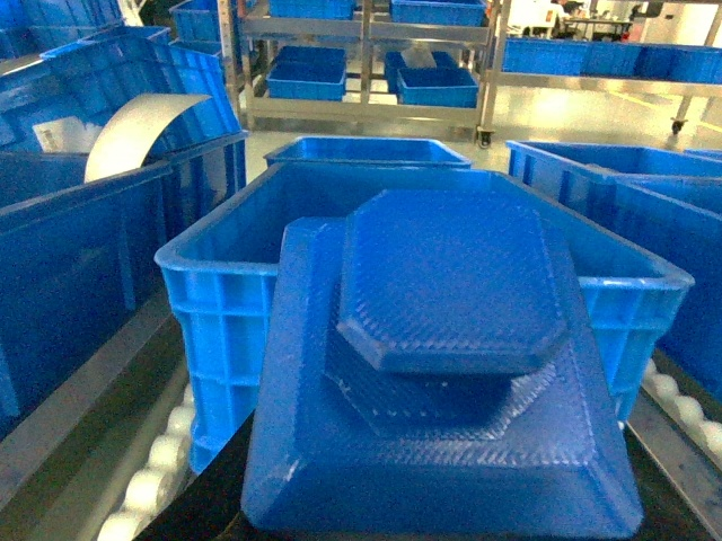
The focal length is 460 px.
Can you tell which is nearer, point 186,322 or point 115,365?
point 186,322

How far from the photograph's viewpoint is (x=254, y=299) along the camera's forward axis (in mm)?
260

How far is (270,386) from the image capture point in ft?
0.208

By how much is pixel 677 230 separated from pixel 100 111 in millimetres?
752

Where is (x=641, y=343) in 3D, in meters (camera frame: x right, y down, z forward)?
(0.170, 0.039, 0.286)

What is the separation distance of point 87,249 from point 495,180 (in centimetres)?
49.9

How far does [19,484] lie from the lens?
0.954ft

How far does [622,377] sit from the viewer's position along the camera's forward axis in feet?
0.966

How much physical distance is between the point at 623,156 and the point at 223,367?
1.115 m

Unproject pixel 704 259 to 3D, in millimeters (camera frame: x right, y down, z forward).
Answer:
(332, -22, 452)

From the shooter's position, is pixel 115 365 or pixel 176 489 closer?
pixel 176 489

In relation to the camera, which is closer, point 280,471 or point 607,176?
point 280,471

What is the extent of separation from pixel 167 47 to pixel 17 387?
0.586 meters

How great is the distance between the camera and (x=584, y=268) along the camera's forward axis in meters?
0.382

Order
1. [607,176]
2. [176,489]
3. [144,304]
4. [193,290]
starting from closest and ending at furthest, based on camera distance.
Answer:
1. [193,290]
2. [176,489]
3. [144,304]
4. [607,176]

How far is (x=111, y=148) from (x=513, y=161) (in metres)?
0.812

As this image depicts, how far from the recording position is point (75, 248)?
0.419m

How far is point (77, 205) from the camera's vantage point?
1.344 ft

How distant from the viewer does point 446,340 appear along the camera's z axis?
60 millimetres

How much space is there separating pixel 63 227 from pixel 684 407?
0.594 m

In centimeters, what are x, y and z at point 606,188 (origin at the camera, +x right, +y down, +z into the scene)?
(33.3, -13.3, 64.5)

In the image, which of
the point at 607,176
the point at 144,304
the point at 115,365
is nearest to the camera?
the point at 115,365

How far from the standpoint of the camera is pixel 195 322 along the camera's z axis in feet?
0.881
